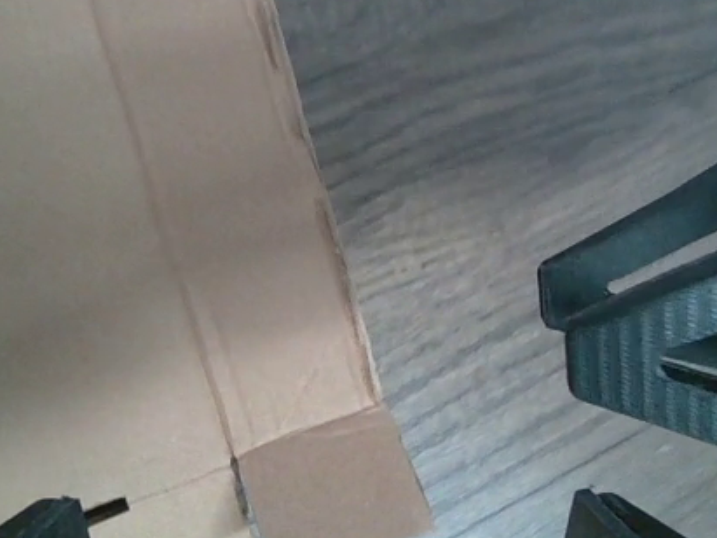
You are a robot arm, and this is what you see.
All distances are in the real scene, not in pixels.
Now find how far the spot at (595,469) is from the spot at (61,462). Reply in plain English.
Just about 7.6 in.
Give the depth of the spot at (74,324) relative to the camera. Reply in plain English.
It's 7.1 in away.
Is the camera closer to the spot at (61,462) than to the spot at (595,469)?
Yes
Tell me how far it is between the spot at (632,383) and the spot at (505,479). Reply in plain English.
Around 5.6 in.
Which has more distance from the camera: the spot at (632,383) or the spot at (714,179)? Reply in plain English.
The spot at (714,179) is deeper.
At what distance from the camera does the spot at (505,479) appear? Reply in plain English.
Somewhere near 10.0 in.
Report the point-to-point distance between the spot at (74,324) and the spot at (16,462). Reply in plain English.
Around 1.5 in, point to point.
